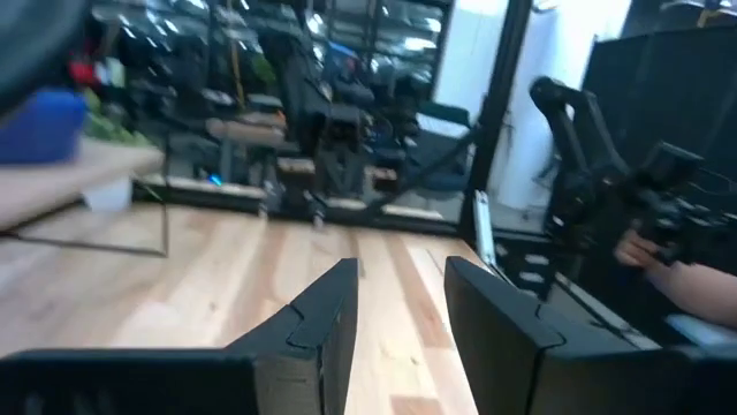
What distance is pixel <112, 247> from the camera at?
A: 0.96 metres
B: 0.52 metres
B
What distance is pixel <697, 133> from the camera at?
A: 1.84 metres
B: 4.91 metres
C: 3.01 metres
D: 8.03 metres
A
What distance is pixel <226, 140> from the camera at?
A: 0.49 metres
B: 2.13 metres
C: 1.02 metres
B
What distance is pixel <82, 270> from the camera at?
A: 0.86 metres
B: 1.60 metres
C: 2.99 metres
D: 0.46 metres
D
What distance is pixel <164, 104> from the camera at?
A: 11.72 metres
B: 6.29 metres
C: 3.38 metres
C
